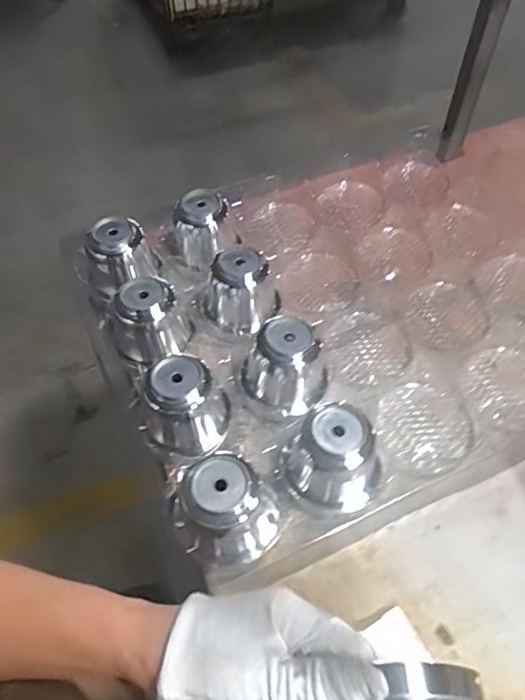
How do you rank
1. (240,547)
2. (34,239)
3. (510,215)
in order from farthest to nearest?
(34,239) → (510,215) → (240,547)

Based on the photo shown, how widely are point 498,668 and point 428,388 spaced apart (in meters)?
0.252

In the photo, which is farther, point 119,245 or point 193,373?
point 119,245

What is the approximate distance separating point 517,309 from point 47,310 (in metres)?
1.345

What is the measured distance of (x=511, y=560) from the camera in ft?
1.472

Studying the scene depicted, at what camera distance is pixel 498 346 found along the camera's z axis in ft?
1.890

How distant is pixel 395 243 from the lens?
2.215 feet

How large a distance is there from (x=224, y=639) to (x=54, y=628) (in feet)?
0.328

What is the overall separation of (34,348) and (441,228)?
131.3 centimetres

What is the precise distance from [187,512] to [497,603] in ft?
0.870

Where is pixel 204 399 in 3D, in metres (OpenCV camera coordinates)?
(-0.051, 0.044, 0.456)

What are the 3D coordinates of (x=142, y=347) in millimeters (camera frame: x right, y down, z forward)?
(-127, -3, 549)

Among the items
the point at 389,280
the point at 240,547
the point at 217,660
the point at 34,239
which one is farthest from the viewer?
the point at 34,239

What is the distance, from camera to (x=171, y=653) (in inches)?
10.00

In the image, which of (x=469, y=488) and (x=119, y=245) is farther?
(x=119, y=245)

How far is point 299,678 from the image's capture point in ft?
0.785

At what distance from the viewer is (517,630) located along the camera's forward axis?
41.5 cm

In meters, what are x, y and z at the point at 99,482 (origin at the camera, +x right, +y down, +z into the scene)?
(-0.401, 0.324, 1.275)

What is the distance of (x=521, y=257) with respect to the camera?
656 mm

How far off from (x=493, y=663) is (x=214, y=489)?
254mm

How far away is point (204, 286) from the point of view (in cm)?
63.0

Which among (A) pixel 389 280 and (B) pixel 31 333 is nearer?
(A) pixel 389 280

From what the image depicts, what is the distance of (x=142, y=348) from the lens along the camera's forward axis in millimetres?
550
